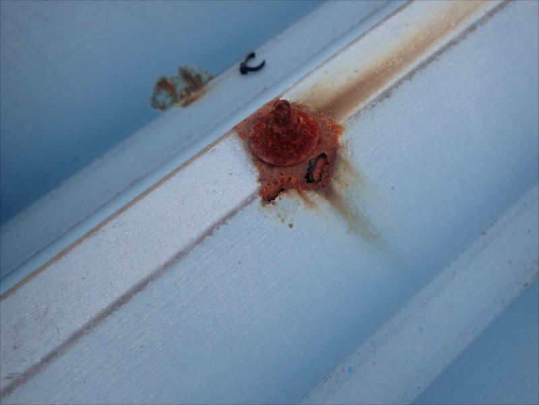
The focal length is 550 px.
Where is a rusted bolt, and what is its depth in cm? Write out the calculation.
Pixel: (283, 135)
Opposite edges: (249, 143), (318, 128)
Size in the image = sqrt((318 - 249)^2 + (143 - 128)^2) = 71 px
Real size: about 2.5 cm
Depth = focal length * real size / size in the image = 550 * 2.5 / 71 = 19.4 cm
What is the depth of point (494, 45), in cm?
21.3
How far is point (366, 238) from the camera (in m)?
0.202
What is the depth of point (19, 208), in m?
0.256
